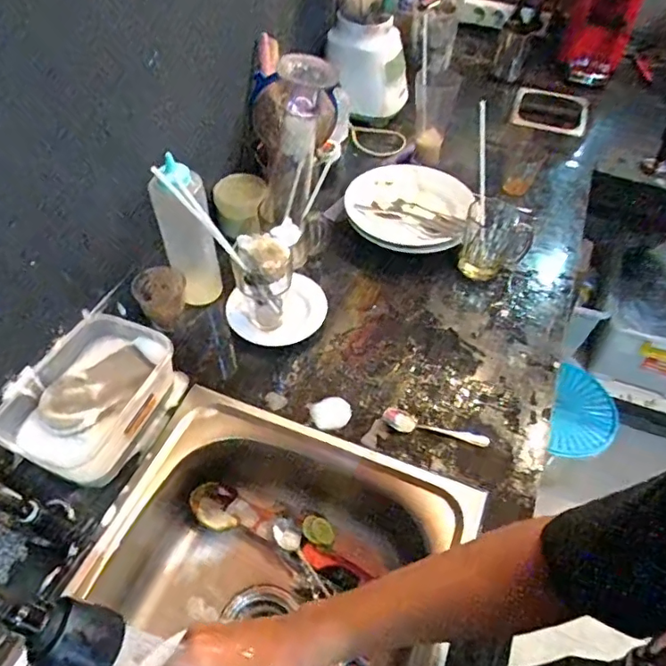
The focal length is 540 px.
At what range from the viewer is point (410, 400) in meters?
0.732

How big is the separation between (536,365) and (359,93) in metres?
0.757

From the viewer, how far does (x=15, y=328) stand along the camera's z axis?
25.09 inches

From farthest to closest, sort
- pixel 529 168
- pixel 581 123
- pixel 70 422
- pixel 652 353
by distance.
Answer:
1. pixel 652 353
2. pixel 581 123
3. pixel 529 168
4. pixel 70 422

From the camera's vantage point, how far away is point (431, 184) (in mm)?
1005

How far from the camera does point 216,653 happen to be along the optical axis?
0.421 meters

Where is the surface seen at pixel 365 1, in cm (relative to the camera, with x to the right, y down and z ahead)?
(6.1, -62.1, 100.7)

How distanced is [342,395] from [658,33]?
126.0 centimetres

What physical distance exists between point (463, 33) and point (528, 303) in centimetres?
99.9

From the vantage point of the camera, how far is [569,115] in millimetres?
1312

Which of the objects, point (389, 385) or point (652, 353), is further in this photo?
point (652, 353)

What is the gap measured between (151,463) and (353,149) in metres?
0.771

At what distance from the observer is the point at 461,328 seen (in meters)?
0.822

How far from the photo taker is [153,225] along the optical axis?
2.456ft

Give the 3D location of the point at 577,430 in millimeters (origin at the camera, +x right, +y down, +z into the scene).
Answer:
(615, 246, 1355)

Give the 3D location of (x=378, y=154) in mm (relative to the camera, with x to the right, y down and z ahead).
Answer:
(96, -371, 1120)

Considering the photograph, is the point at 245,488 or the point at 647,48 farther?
the point at 647,48

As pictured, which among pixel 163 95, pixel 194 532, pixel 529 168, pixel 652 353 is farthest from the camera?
pixel 652 353

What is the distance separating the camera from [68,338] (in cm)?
68.4

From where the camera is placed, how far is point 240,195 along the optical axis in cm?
89.2

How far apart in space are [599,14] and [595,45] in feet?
0.319

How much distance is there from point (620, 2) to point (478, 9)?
34.0cm

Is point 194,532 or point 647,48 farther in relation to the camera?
point 647,48
